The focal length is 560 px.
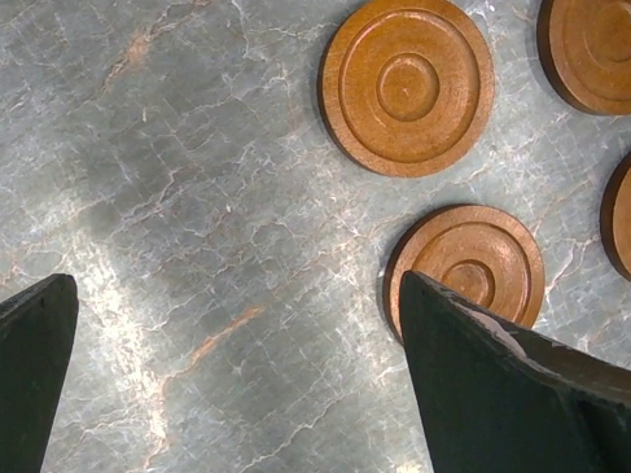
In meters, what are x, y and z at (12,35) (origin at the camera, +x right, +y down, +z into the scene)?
(-0.163, -0.108, 0.278)

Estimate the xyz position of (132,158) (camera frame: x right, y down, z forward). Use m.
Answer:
(-0.104, -0.044, 0.308)

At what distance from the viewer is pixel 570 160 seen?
0.395m

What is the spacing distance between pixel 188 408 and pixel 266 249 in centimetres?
10.9

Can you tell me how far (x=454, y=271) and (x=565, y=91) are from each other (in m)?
0.136

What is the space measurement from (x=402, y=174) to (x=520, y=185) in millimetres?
91

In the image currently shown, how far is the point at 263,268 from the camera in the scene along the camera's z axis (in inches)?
13.45

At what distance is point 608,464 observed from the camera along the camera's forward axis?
71 mm

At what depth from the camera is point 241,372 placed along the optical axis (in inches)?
13.69

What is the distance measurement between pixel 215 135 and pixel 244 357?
0.137m

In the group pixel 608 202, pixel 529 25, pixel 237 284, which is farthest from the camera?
pixel 608 202

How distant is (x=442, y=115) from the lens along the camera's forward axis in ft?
1.156

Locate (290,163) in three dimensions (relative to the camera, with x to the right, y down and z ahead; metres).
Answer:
(-0.016, -0.044, 0.337)

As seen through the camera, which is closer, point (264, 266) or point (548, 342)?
point (548, 342)

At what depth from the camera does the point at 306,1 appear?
0.325 m

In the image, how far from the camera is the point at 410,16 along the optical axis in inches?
13.16

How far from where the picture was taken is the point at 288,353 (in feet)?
1.166

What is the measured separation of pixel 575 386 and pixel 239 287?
27.1 centimetres

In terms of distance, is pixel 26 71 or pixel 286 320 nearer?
pixel 26 71

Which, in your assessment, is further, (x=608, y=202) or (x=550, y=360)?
(x=608, y=202)

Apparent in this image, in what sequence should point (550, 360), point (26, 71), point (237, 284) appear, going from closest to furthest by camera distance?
point (550, 360) → point (26, 71) → point (237, 284)

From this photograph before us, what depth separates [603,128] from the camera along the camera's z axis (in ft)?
1.311

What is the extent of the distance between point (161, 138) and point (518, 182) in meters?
0.233
